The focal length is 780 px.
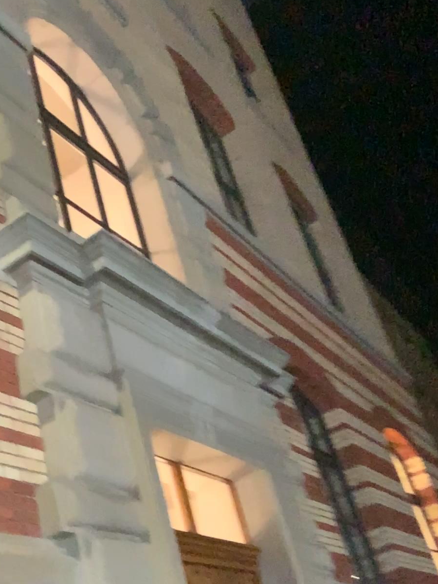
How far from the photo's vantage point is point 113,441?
4313 millimetres

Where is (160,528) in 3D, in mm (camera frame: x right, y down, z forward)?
(-324, 1332, 4278)

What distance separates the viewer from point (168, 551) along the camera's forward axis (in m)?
4.19

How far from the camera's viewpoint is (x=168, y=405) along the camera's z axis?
4.85 m

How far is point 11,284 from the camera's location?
4480 mm

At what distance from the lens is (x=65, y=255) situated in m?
4.79

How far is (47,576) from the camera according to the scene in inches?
135

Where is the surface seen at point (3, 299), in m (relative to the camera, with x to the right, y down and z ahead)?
(-1.23, 0.04, 4.38)

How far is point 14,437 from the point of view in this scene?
3.86 m

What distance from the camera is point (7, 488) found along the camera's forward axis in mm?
3634

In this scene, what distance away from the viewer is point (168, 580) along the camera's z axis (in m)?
4.05
